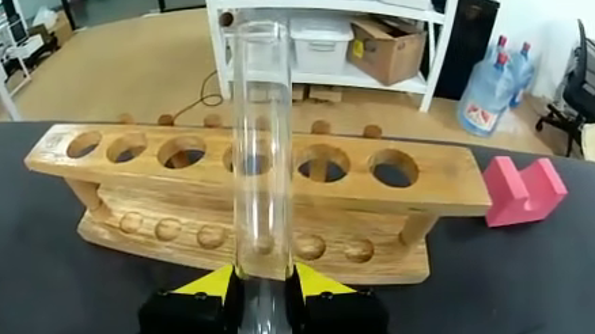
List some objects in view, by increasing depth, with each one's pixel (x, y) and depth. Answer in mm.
1. wooden test tube rack: [364, 209], 103 mm
2. large blue water bottle: [489, 90], 1123 mm
3. cardboard box: [389, 52], 1209 mm
4. white plastic bin: [321, 44], 1274 mm
5. cardboard box: [61, 29], 2578 mm

